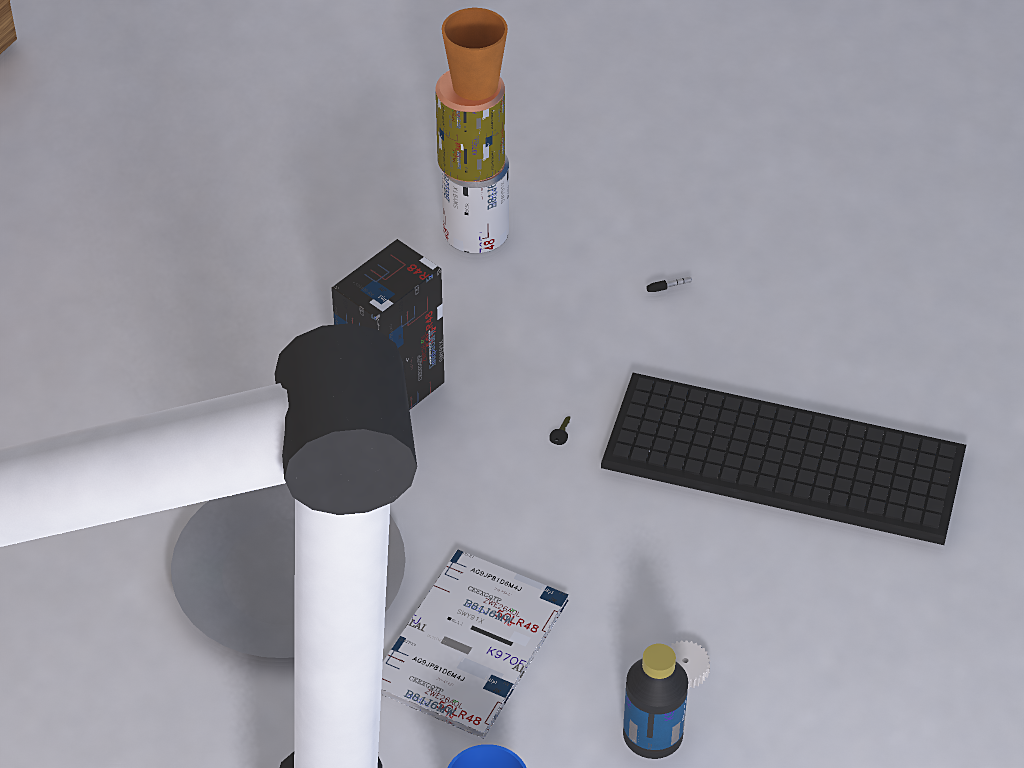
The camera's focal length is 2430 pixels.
Query: The book is how far from the camera in m? A rough figure will do.
Result: 2.4m
Query: How long is the keyboard in reality in m? A rough figure will do.
Result: 0.4m
Query: In three-dimensional space, how far apart are the can at <476, 212> and the keyboard at <786, 458> in m? A rough figure will do.
Result: 0.4m
